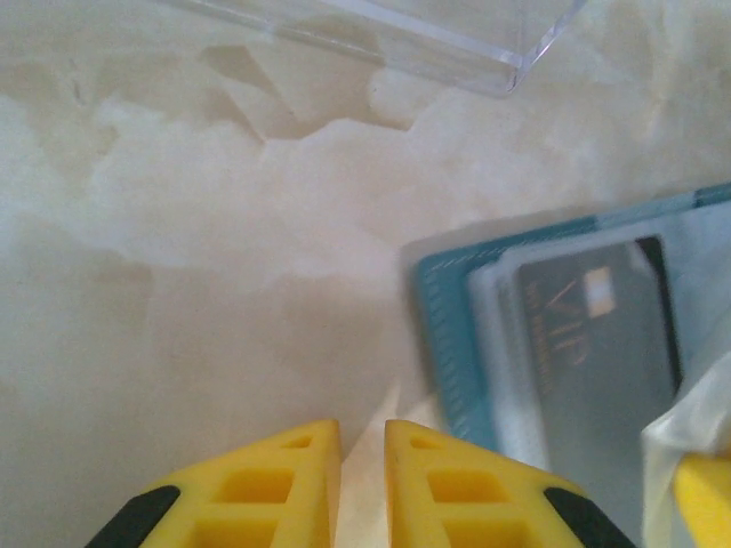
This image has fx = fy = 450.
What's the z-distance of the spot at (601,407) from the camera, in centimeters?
approx. 11.2 centimeters
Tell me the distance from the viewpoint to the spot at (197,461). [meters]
approx. 0.084 meters
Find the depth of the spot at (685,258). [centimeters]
approx. 13.4 centimeters
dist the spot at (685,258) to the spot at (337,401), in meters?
approx. 0.114 meters
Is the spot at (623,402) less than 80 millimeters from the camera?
no
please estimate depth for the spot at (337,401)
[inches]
approx. 3.8 inches
